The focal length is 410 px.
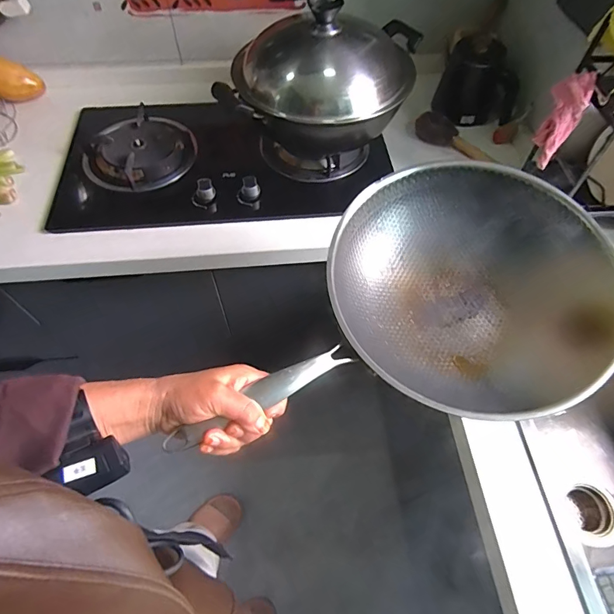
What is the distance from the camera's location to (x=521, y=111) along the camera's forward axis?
0.93 metres

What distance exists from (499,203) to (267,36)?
56.4cm

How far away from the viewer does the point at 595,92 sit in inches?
25.38

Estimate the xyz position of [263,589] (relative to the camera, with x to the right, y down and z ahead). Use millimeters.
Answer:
(-122, 794, 1178)

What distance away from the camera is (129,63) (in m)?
1.06

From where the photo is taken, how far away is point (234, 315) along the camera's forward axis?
1084 mm

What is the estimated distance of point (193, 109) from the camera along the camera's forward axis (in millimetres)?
1042

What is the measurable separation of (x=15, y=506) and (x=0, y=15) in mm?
1151

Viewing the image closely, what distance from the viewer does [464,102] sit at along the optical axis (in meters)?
0.98

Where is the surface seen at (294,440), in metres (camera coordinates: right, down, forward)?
(-0.040, 0.428, 1.333)

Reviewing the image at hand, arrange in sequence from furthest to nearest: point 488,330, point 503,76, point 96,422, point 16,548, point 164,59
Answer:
1. point 164,59
2. point 503,76
3. point 488,330
4. point 96,422
5. point 16,548

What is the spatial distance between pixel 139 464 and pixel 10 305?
62.4 cm

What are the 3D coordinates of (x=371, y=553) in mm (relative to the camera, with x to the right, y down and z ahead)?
(178, 684, 1163)

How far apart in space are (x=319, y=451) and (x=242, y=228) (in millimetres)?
804

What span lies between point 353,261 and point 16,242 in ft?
2.25

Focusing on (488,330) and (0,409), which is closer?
(0,409)

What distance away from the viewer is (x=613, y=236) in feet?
2.69

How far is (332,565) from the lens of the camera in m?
1.18

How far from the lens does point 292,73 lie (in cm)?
74.7

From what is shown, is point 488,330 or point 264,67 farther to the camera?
point 264,67

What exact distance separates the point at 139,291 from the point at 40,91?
549 mm

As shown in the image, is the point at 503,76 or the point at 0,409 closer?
the point at 0,409

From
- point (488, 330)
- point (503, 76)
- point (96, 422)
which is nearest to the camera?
point (96, 422)
